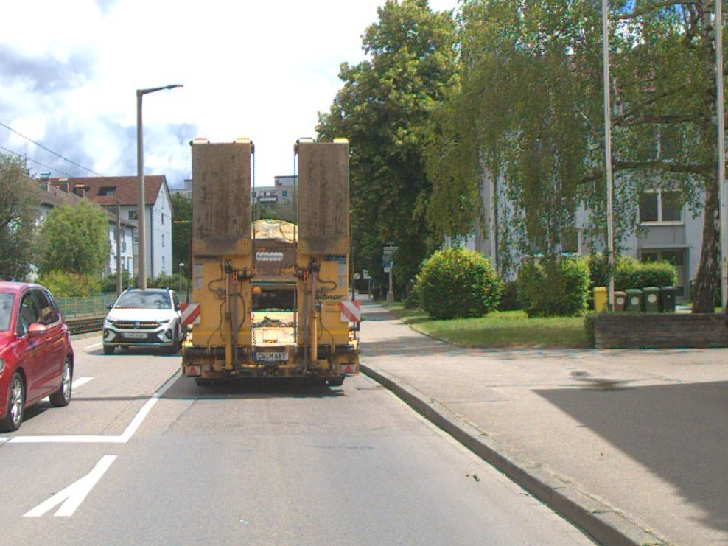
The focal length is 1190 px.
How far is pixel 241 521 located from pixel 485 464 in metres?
3.55

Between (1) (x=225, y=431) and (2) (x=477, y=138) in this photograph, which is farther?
(2) (x=477, y=138)

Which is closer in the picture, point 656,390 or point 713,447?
point 713,447

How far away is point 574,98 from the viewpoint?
93.5 ft

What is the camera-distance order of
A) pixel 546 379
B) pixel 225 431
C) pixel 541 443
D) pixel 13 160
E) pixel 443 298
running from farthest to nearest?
pixel 13 160 → pixel 443 298 → pixel 546 379 → pixel 225 431 → pixel 541 443

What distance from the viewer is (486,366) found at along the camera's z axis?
22136mm

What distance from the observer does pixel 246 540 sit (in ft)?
24.4

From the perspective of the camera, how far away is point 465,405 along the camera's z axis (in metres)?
14.9

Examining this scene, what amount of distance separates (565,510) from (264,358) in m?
8.48

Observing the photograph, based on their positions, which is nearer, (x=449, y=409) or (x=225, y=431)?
(x=225, y=431)

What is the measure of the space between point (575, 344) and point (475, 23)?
9.72 metres

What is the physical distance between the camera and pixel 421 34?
65958mm

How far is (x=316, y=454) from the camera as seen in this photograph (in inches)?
456

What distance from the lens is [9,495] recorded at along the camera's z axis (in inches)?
352

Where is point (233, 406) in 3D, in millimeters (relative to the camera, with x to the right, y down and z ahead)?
(-1753, 1706, 15919)

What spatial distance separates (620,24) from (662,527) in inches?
1019

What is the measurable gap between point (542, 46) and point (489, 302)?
18.8m

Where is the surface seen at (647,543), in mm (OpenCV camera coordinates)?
(1669, 1524, 7147)

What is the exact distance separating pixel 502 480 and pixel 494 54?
21.8m

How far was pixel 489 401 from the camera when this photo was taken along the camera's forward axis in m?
15.2

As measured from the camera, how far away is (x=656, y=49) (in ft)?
105

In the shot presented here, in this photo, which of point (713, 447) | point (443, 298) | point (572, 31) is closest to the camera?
point (713, 447)

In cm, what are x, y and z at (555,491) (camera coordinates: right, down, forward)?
(145, 157, 911)
